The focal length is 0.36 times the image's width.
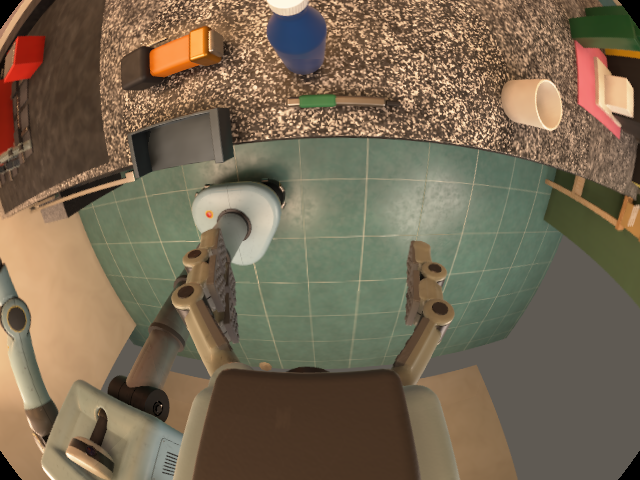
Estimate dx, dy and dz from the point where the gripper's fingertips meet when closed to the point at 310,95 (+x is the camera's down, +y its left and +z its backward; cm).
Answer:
(-23.3, 1.3, -16.3)

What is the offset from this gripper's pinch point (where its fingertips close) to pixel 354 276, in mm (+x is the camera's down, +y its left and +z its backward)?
(256, -253, -1508)

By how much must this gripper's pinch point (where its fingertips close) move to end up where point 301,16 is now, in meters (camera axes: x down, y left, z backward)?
(-0.202, 0.015, 0.014)

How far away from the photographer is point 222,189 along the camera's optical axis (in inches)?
41.54

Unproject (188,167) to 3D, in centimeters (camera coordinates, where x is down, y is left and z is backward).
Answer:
(-45.3, 82.2, -123.2)

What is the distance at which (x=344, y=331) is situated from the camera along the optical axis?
1.982m

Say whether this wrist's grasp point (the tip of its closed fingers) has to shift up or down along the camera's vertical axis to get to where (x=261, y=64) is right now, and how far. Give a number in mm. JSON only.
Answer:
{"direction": "up", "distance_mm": 296}

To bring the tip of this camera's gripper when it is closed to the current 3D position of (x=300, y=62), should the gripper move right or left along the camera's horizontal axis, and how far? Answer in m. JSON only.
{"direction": "left", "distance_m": 0.023}

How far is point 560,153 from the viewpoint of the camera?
33.2 centimetres

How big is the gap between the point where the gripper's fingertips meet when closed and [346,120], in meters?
0.291

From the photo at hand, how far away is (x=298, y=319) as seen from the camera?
74.46 inches

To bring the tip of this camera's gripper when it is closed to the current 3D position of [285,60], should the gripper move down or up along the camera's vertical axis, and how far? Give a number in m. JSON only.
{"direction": "up", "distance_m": 0.235}

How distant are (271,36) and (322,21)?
0.179 feet

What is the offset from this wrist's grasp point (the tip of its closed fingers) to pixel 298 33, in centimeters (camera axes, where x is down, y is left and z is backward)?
(-20.3, 1.9, -0.9)

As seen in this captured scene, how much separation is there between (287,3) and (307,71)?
0.194m

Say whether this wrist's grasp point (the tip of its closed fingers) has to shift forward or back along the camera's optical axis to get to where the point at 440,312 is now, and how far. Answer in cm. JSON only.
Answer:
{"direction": "back", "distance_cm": 6.0}

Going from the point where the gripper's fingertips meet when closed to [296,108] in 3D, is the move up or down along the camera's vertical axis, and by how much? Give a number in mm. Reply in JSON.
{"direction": "up", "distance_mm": 225}

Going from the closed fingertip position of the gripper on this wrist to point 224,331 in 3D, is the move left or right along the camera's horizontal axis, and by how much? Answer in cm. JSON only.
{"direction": "left", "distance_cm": 4.8}

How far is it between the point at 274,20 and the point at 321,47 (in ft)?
0.252

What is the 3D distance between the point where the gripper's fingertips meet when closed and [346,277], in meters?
1.547
